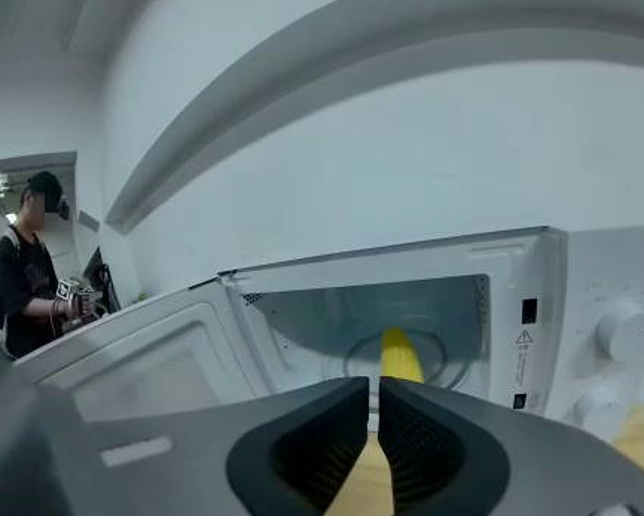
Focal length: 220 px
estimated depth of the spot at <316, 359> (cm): 40.2
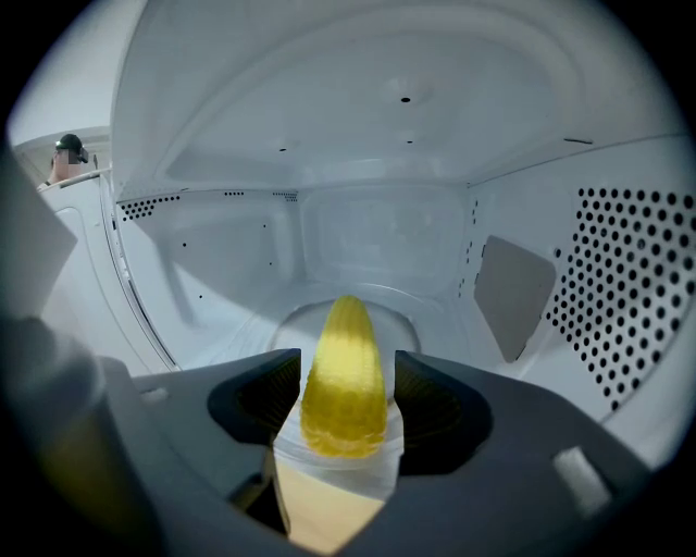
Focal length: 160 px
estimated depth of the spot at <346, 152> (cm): 14.5
